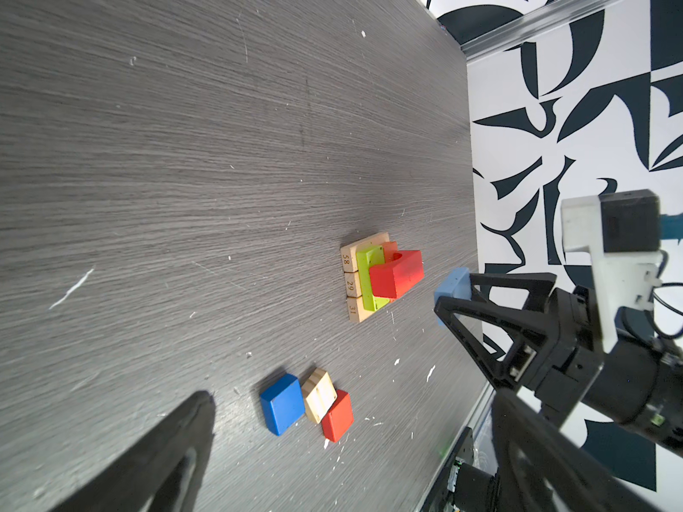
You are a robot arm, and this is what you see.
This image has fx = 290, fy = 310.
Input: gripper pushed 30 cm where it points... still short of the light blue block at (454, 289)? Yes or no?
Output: no
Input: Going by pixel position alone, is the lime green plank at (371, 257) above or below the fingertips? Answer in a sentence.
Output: The lime green plank at (371, 257) appears above the fingertips in the 2D image.
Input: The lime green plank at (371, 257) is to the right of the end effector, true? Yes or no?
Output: yes
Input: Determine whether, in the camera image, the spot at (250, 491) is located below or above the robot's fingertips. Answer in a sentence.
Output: The spot at (250, 491) appears below the robot's fingertips in the camera image.
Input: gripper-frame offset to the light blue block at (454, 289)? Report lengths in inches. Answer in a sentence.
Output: The gripper should go 3.5 in to the right, 1.9 in down and 5.2 in forward.
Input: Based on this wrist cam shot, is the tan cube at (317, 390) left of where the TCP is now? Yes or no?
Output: yes
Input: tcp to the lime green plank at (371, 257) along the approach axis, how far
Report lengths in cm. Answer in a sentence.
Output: Counting only the direction the gripper points, the lime green plank at (371, 257) is ahead of the jaw tips by 19.7 cm.
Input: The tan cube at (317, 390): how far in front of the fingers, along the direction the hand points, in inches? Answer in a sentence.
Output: The tan cube at (317, 390) lies ahead of the gripper tips, along the gripper axis, by 4.4 in.
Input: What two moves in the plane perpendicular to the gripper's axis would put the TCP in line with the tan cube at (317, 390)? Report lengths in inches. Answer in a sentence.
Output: Move the gripper 1.0 in to the left and 5.3 in down.
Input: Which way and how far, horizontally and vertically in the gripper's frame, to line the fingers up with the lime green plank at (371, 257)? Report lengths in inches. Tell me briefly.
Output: It's 1.0 in to the right and 2.2 in down.
